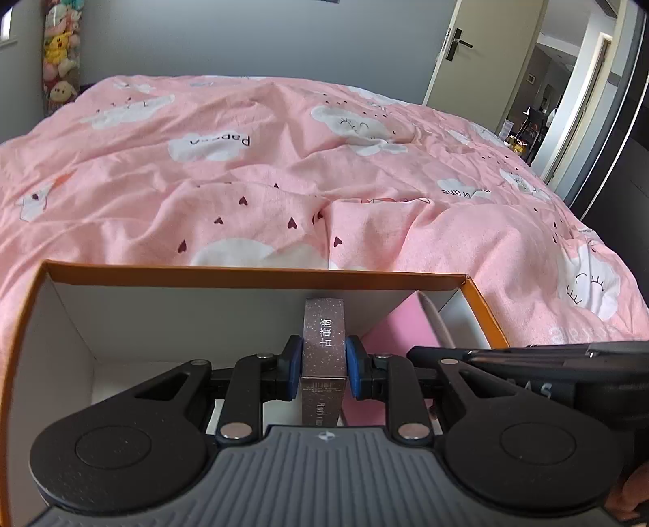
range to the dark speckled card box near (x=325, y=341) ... 147 millimeters
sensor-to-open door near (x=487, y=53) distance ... 1489 millimeters
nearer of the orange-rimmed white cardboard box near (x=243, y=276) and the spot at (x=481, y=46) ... the orange-rimmed white cardboard box near (x=243, y=276)
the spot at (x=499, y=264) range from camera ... 261 millimeters
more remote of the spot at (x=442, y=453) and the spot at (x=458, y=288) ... the spot at (x=458, y=288)
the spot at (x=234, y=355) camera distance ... 228 millimeters
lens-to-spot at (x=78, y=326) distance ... 159 millimeters
